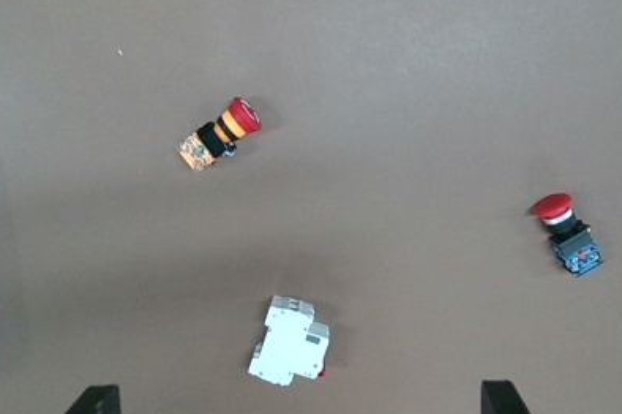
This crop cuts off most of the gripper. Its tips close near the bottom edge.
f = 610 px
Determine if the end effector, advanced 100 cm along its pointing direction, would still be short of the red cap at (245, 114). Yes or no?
No
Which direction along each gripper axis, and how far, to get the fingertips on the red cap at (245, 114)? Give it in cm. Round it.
left 8, up 7, forward 42
